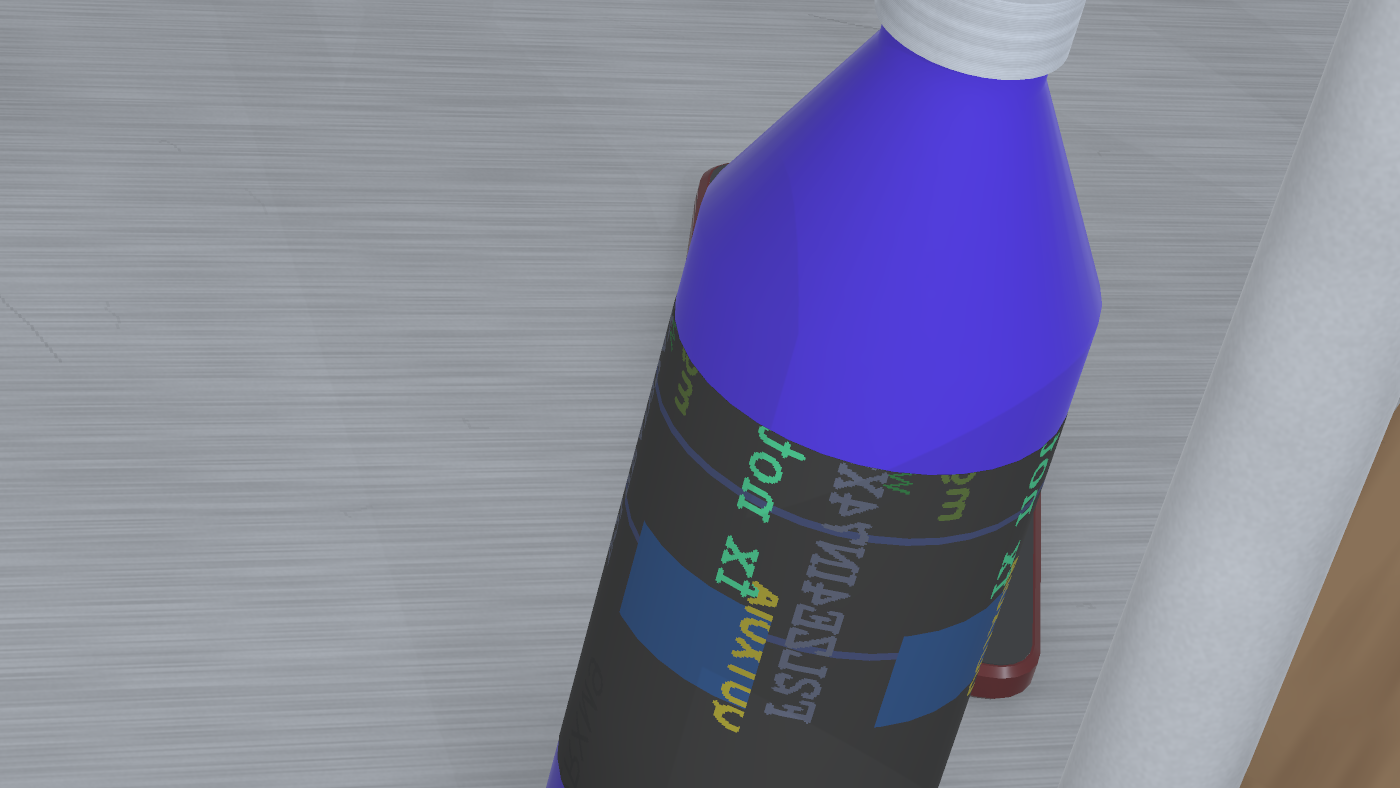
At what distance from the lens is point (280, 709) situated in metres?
0.66

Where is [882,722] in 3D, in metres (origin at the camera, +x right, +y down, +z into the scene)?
(0.029, 0.052, 0.599)

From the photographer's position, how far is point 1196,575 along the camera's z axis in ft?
1.30

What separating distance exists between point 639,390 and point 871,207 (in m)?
0.21

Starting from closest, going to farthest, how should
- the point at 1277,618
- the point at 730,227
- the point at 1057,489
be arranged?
the point at 1277,618
the point at 730,227
the point at 1057,489

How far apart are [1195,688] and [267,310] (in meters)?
0.38

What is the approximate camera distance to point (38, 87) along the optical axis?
79.9cm

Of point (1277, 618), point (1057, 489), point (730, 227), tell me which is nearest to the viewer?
point (1277, 618)

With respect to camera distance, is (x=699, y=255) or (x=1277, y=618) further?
(x=699, y=255)

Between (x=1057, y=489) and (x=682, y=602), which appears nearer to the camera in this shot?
(x=682, y=602)

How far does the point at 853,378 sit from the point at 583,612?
152 millimetres

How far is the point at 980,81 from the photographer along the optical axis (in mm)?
549

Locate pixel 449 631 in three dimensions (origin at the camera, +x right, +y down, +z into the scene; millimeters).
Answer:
(-46, 43, 684)

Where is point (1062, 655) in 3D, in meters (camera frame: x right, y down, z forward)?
(0.069, 0.050, 0.719)

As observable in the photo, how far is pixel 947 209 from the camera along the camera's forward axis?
0.55 m

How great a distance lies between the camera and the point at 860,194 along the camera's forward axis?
55.5 centimetres

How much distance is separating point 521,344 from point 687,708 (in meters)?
0.18

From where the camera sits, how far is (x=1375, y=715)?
0.43 metres

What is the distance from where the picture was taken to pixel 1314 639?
17.36 inches

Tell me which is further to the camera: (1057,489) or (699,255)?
(1057,489)

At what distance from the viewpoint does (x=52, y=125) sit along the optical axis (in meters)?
0.79

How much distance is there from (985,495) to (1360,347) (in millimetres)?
201

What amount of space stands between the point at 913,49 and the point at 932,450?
61 millimetres
